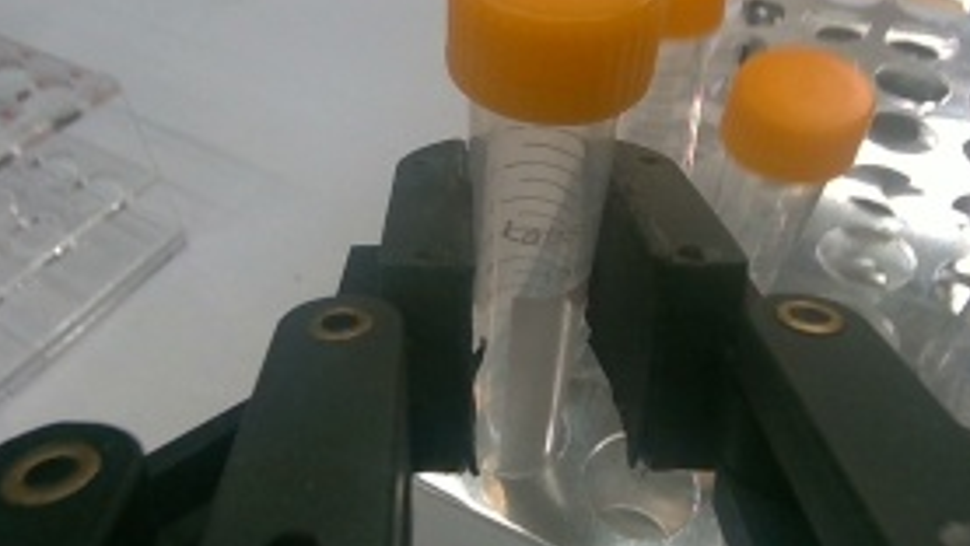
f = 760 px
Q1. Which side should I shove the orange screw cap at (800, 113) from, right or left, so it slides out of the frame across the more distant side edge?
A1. right

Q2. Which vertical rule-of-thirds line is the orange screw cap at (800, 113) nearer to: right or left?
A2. right

